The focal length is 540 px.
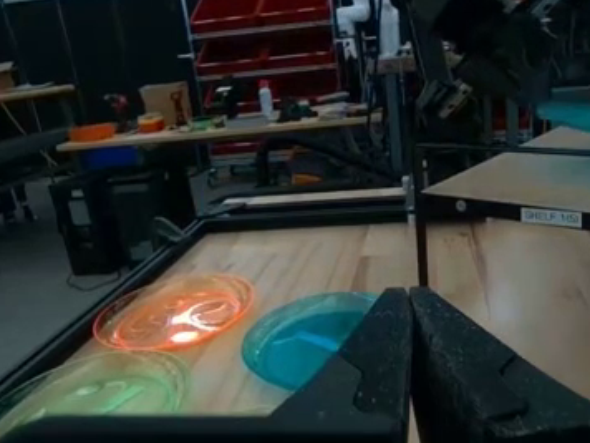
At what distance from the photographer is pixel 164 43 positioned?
446.4 cm

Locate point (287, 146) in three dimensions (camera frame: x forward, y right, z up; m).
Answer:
(3.179, -0.033, 0.436)

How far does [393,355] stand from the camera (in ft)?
0.242

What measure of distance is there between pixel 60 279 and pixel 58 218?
0.349 meters

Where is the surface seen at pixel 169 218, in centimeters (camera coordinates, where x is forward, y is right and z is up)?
(315.0, -69.1, 1.9)

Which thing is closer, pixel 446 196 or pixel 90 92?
pixel 446 196

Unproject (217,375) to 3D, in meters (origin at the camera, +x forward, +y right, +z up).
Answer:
(0.457, -0.062, -0.128)

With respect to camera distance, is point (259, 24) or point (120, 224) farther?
point (259, 24)

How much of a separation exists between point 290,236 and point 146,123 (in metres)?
2.743

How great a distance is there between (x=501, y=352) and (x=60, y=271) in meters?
3.587

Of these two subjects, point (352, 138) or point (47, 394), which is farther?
point (352, 138)

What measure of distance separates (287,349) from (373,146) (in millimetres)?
2326

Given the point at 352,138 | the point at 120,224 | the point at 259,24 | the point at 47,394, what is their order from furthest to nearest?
the point at 259,24 > the point at 120,224 > the point at 352,138 > the point at 47,394

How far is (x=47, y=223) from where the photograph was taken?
4.457 metres

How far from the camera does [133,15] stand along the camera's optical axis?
4.514m

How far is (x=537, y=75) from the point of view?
17.13 inches

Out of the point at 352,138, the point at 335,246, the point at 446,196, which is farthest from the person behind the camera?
the point at 352,138

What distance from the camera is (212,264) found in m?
0.704

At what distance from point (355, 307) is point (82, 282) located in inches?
113.84

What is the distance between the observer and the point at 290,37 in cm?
361.5

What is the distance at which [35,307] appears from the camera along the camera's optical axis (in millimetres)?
2885

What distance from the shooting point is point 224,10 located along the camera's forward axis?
3.755m

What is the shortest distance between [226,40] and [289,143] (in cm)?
104.9
